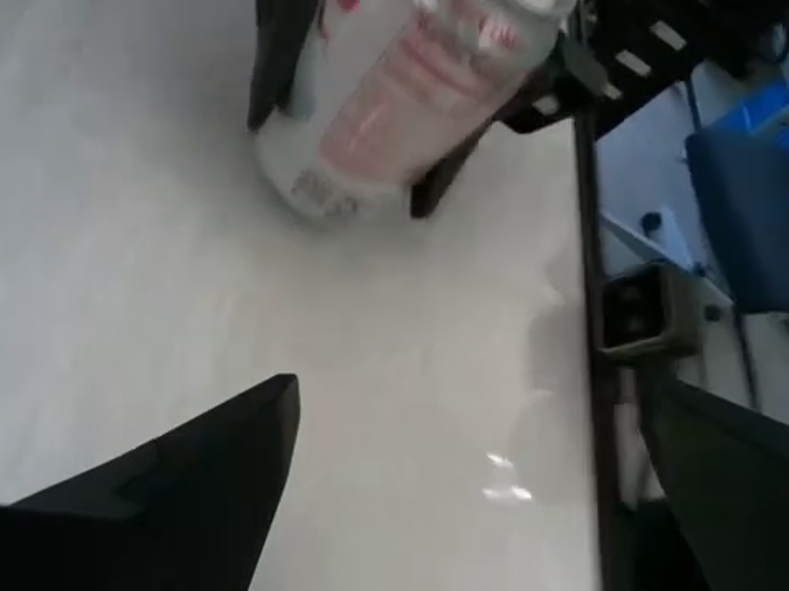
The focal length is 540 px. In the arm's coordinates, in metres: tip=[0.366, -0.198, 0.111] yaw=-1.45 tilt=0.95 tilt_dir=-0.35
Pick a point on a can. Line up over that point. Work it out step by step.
Can: at (415, 66)
Going straight down, the gripper lands at: (283, 469)
Offset right in the picture ≈ -0.008 m (measured in the arm's xy plane; from this camera angle, the point appears right of the landing spot)
Offset up in the picture ≈ 0.100 m
Picture right, in the arm's axes = (cos(yaw), sin(yaw)) = (cos(-1.45), sin(-1.45)) = (0.121, -0.993)
Picture up, in the arm's axes = (-sin(yaw), cos(yaw)) = (0.993, 0.121)
Move = offset right × picture right + offset up × picture up = -0.008 × (0.121, -0.993) + 0.100 × (0.993, 0.121) = (0.098, 0.020) m
New position = tip + move = (0.366, -0.198) + (0.098, 0.020) = (0.464, -0.178) m
Length of the move = √(0.098² + 0.020²) = 0.100 m
Already lined up (within 0.02 m)? 0.100 ≥ 0.02, so no
